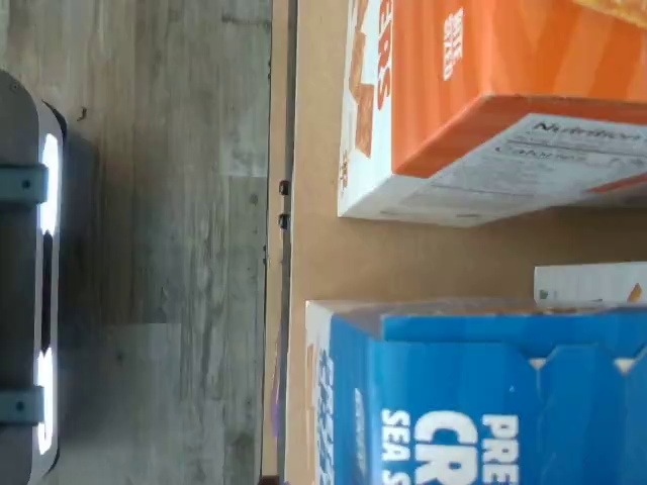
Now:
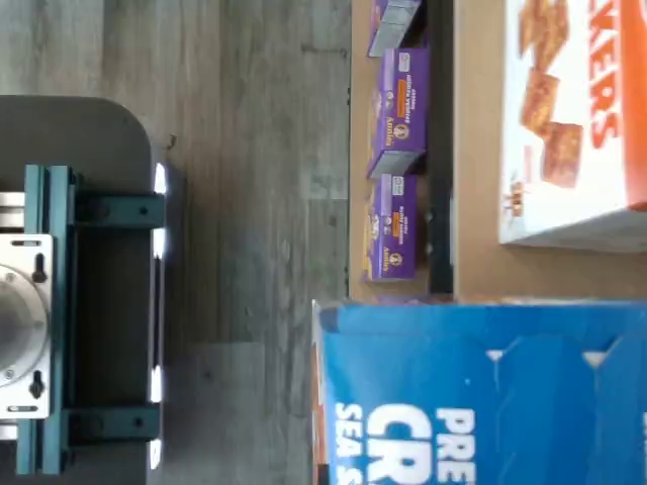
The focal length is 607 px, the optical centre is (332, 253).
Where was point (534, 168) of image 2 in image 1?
[352, 135]
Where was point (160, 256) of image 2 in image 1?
[51, 232]
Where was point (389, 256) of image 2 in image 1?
hidden
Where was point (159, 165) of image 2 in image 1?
[49, 135]
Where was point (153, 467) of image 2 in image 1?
[42, 451]
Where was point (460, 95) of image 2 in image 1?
[300, 58]
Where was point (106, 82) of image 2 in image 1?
[12, 49]
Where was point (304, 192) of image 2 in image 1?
[225, 168]
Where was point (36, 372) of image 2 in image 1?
out of view
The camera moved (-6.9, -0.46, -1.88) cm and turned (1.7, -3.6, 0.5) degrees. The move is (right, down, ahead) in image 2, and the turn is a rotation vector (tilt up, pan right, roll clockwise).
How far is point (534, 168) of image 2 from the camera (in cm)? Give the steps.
Match in image 1: (352, 135)
Lens distortion: small
Without the rotation = (352, 135) rotated by (-1.7, 3.6, -0.5) degrees = (389, 153)
Disparity in x = 389 - 534 = -145 px
Pixels from centre = 389 - 332 = 57 px
Depth = (focal length × move right - pixels from centre × move ahead) / disparity = (607 × (-6.9) - 57 × (-1.88)) / (-145) = (-4188.3 - (-107.16)) / (-145) = -4081.14 / (-145) = 28.1 cm
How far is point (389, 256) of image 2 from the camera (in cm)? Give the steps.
Match in image 1: hidden, so can't triangulate
Estimated depth ≈ 78.5 cm
